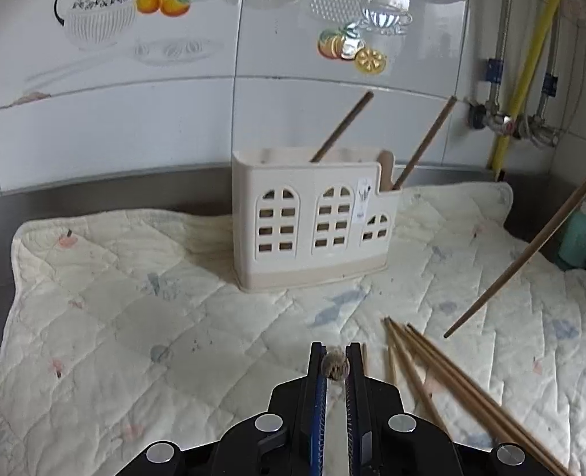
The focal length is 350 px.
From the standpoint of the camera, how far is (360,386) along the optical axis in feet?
0.295

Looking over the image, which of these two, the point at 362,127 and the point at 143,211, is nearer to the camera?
the point at 143,211

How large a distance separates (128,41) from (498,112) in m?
0.517

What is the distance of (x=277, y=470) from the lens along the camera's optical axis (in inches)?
2.55

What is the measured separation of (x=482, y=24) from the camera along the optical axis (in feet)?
1.394

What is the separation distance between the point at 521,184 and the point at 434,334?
1.426 ft

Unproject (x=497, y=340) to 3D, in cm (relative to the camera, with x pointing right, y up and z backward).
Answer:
(21.5, -10.7, -31.6)

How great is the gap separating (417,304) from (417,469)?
33.6 cm

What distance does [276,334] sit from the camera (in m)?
0.323

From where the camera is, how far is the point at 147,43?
337 mm

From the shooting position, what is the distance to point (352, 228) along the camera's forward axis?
1.269ft

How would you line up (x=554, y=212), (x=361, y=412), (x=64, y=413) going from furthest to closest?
(x=554, y=212) > (x=64, y=413) > (x=361, y=412)

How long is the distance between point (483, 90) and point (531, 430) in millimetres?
505

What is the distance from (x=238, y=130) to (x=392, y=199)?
8.09 inches

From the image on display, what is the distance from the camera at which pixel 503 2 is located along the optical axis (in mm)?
374

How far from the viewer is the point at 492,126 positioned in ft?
1.507

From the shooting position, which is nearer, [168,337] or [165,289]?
[168,337]

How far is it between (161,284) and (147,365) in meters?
0.123

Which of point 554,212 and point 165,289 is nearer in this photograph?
point 165,289

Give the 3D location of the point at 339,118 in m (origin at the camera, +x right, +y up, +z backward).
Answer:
(0.059, 0.161, -0.449)

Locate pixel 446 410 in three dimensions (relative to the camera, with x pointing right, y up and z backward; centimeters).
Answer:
(12.2, -13.9, -24.1)

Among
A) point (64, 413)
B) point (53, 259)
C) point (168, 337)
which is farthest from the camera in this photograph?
point (53, 259)

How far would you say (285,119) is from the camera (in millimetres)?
432
